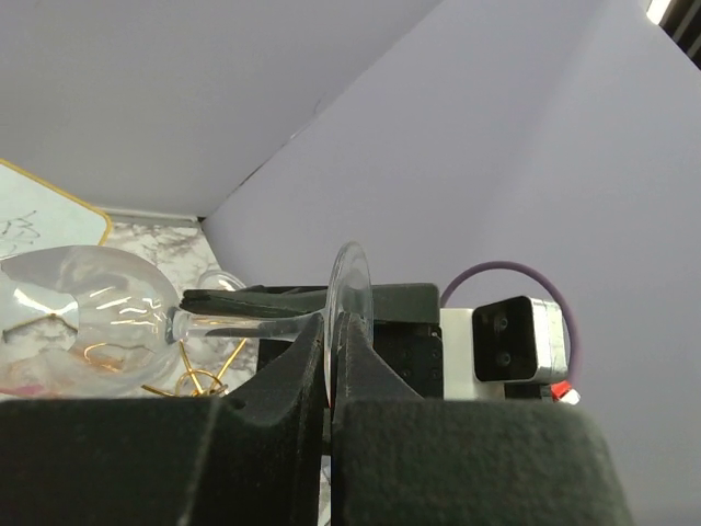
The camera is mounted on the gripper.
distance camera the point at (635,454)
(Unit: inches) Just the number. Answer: 27.1
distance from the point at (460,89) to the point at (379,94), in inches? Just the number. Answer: 6.5
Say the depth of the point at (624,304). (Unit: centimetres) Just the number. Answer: 68.6
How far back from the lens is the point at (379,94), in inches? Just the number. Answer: 34.2
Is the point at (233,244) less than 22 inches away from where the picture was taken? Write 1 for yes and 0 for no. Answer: 0
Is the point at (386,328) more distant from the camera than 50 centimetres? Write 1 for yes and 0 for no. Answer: 0
